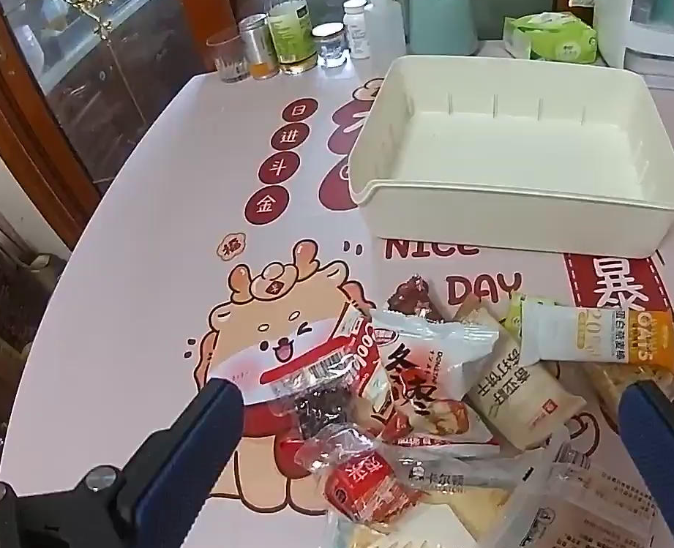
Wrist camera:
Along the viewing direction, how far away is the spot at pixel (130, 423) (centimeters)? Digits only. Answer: 39.5
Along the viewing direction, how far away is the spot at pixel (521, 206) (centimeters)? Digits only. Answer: 35.6
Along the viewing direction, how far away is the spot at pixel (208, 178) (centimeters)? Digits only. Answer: 59.5
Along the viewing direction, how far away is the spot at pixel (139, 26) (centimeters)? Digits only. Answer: 81.9
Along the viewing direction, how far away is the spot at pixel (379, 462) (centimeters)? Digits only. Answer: 28.0
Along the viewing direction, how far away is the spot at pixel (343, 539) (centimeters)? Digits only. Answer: 29.5
